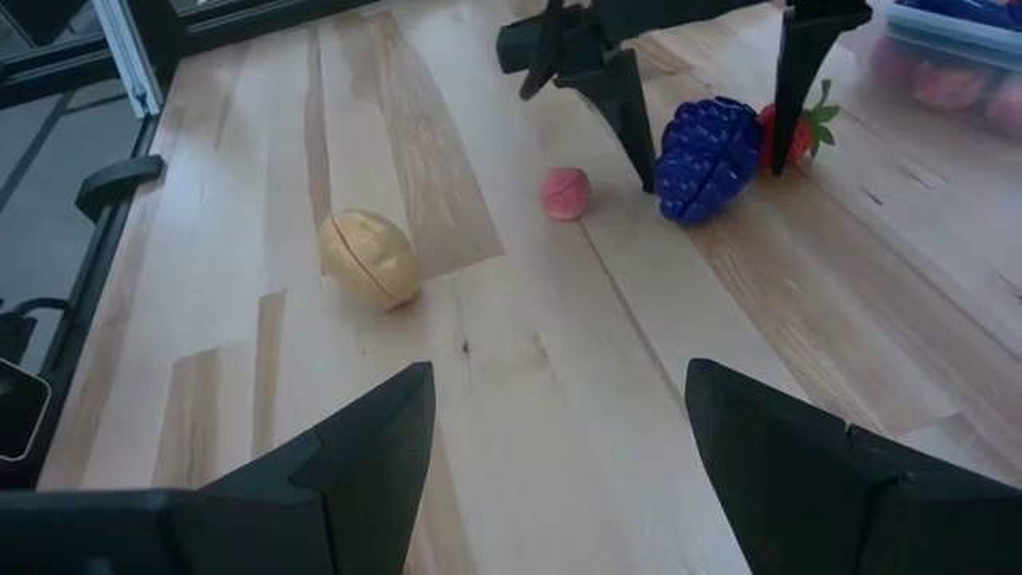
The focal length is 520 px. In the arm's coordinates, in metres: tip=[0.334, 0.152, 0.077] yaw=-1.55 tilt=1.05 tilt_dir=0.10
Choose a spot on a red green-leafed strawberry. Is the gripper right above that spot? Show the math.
Red green-leafed strawberry: at (815, 134)
Where the gripper would land: (581, 517)
Error right in the image ≈ 0.137 m
Error up in the image ≈ 0.178 m
Image right, in the arm's axes = (cos(yaw), sin(yaw)) = (cos(-1.55), sin(-1.55)) = (0.021, -1.000)
Image up, in the arm's axes = (-sin(yaw), cos(yaw)) = (1.000, 0.021)
Move = error right * image right + error up * image up = 0.137 * (0.021, -1.000) + 0.178 * (1.000, 0.021) = (0.181, -0.133) m
Goal = tip + move = (0.334, 0.152) + (0.181, -0.133) = (0.515, 0.019) m
Distance to move = sqrt(0.181^2 + (-0.133)^2) = 0.225 m
Lined up (within 0.02 m)? 0.225 >= 0.02, so no
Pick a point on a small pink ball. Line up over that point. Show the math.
Small pink ball: at (566, 190)
Where the gripper would land: (581, 517)
Error right in the image ≈ 0.005 m, ignoring height (the point only appears left of the landing spot because of the viewpoint)
Error up in the image ≈ 0.158 m
Image right, in the arm's axes = (cos(yaw), sin(yaw)) = (cos(-1.55), sin(-1.55)) = (0.021, -1.000)
Image up, in the arm's axes = (-sin(yaw), cos(yaw)) = (1.000, 0.021)
Move = error right * image right + error up * image up = 0.005 * (0.021, -1.000) + 0.158 * (1.000, 0.021) = (0.158, -0.002) m
Goal = tip + move = (0.334, 0.152) + (0.158, -0.002) = (0.492, 0.150) m
Distance to move = sqrt(0.158^2 + (-0.002)^2) = 0.158 m
Lined up before moving (within 0.02 m)? 0.158 >= 0.02, so no
